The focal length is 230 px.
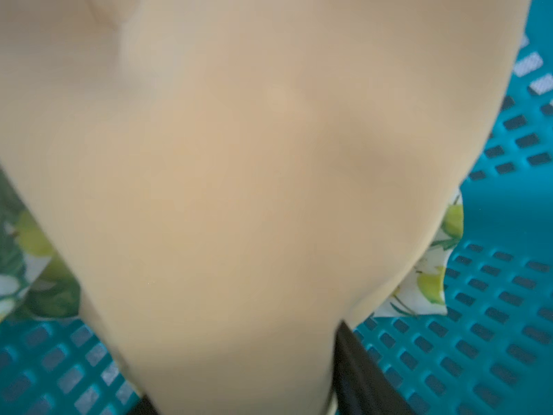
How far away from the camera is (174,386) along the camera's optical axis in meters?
0.064

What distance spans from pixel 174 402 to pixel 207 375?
0.049 ft

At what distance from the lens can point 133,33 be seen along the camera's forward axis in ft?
0.216

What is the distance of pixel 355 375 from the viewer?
66mm

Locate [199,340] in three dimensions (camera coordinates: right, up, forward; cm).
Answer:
(-2.1, -3.3, 6.3)

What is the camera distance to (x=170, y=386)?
0.208ft

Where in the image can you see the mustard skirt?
(228,180)

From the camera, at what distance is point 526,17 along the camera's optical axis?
0.264 ft

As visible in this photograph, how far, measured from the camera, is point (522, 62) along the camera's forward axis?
0.275 feet

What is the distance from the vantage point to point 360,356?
7.1cm

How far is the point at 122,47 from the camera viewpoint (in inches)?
2.62

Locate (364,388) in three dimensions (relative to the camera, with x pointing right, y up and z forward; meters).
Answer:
(0.023, -0.044, 0.062)

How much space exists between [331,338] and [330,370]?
11mm
